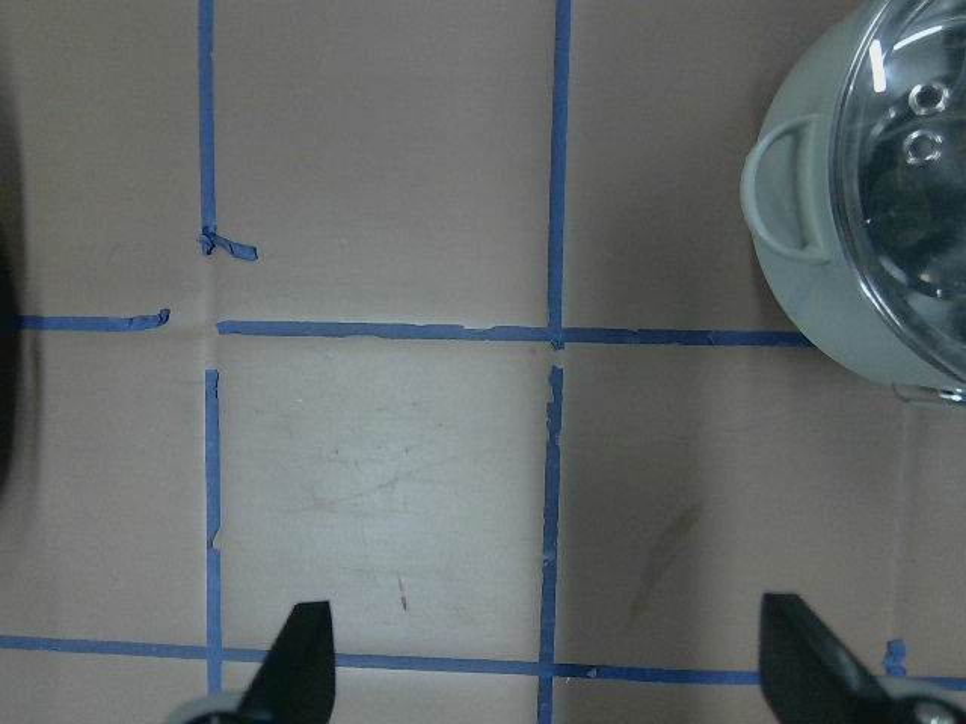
From the wrist cam's viewpoint, getting the tool on the lid means going up.
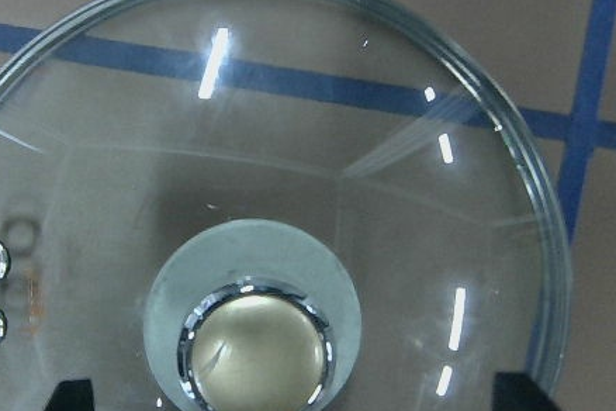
From the wrist cam's viewpoint, getting the tool on the lid means going up.
